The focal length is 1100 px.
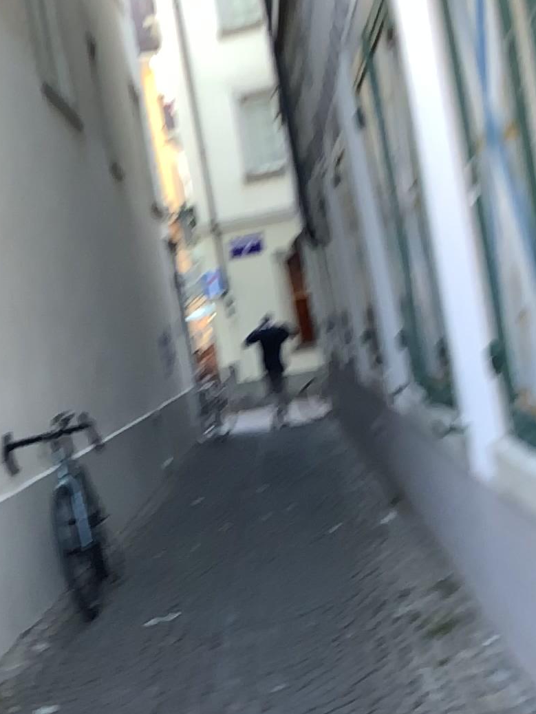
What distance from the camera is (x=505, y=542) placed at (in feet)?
11.0

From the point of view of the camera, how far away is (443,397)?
4162 millimetres

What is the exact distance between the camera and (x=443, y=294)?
12.1 feet

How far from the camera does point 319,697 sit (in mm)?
3709

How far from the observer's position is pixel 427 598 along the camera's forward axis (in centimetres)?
470

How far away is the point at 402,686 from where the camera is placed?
3651 millimetres

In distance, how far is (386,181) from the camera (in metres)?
4.64
